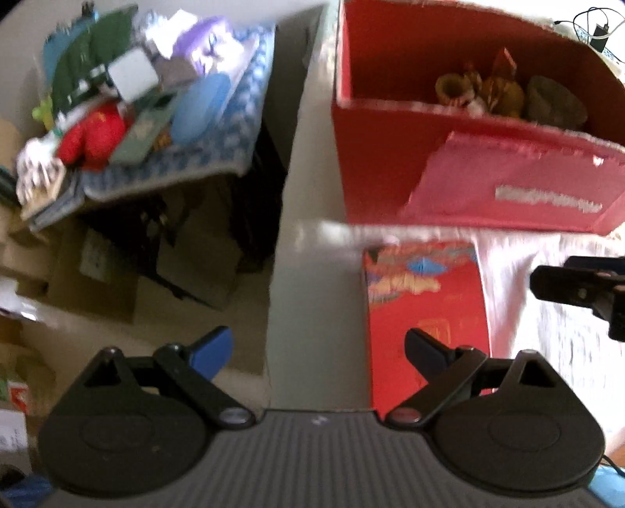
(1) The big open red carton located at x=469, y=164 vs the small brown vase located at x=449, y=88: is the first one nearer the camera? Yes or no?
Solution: yes
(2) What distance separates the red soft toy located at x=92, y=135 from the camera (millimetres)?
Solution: I'd say 291 mm.
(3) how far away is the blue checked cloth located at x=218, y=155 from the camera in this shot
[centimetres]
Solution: The blue checked cloth located at x=218, y=155 sits about 31.6 cm away.
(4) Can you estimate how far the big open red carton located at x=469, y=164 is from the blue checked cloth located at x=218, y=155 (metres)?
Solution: About 0.276 m.
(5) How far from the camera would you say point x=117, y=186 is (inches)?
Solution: Depth: 12.6 in.
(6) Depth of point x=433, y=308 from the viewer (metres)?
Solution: Point x=433, y=308 sits about 0.180 m away.
